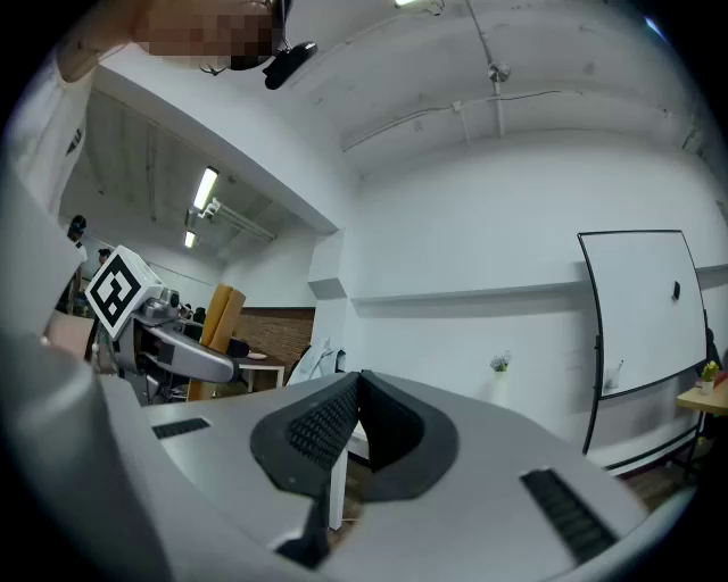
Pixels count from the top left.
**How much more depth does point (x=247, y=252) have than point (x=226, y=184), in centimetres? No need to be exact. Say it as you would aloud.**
One hundred sixty-seven centimetres

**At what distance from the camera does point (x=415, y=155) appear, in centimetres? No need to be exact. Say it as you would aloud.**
One hundred sixty-eight centimetres

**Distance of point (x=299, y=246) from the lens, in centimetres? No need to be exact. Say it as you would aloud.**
Two hundred forty centimetres

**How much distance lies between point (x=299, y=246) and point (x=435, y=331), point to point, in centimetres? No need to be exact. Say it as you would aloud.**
Two hundred thirteen centimetres

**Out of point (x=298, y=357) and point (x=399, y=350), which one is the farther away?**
Point (x=298, y=357)

